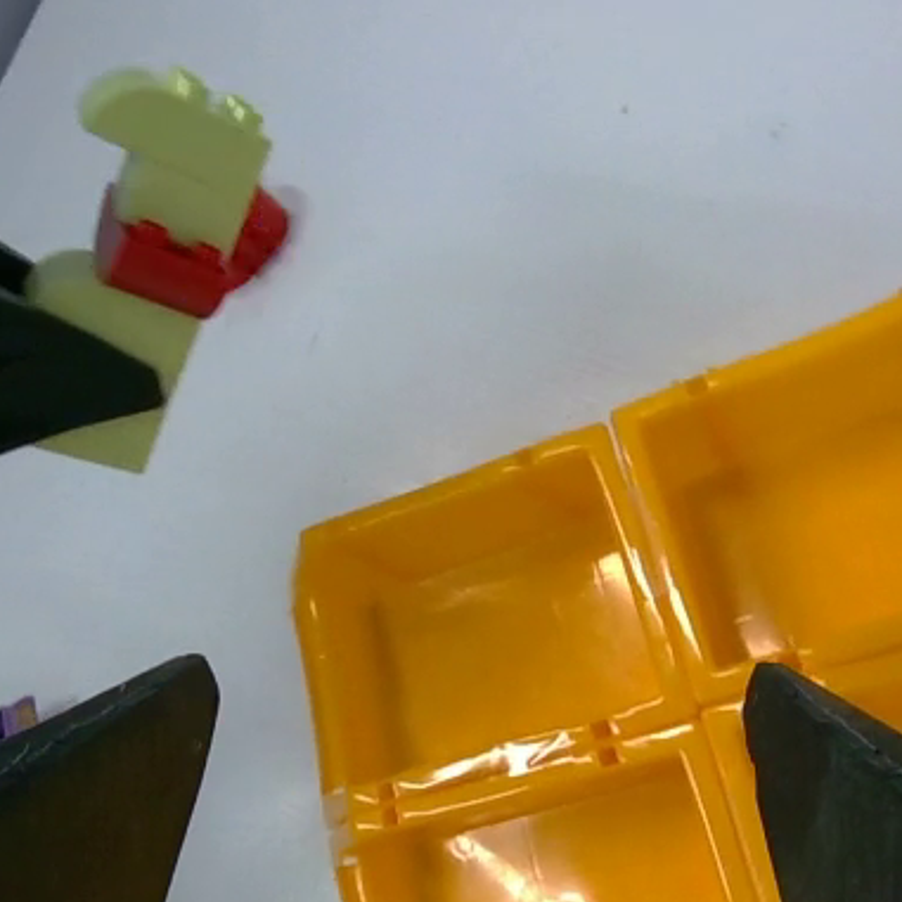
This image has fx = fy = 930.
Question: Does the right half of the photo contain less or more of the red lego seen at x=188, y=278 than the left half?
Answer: less

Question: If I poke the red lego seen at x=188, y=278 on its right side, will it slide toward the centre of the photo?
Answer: no

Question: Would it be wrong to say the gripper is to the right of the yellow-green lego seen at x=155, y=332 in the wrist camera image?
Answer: no

